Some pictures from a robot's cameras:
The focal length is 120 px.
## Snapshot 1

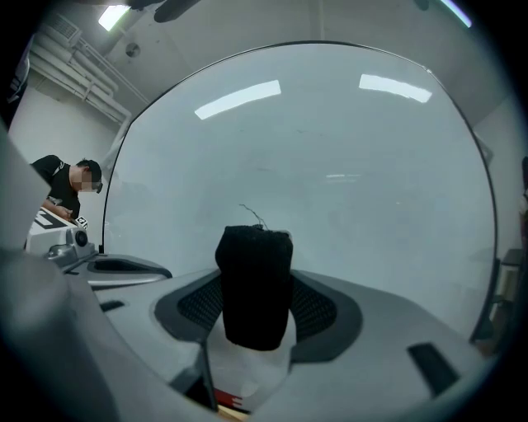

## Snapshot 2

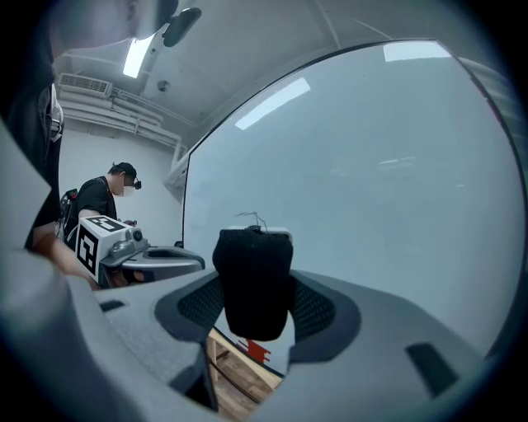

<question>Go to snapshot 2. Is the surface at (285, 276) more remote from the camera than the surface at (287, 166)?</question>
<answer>No</answer>
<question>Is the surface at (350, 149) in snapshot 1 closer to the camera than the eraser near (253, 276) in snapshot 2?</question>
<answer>No</answer>
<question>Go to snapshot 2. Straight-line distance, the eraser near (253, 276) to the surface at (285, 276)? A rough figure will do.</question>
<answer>2 centimetres</answer>
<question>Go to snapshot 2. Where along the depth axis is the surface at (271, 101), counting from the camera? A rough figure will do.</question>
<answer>32 centimetres</answer>
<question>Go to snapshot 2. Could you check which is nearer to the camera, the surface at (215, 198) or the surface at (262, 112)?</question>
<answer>The surface at (262, 112)</answer>
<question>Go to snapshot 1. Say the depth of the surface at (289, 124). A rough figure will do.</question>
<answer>14 centimetres</answer>
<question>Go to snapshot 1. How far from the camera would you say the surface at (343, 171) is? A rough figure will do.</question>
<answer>12 centimetres</answer>
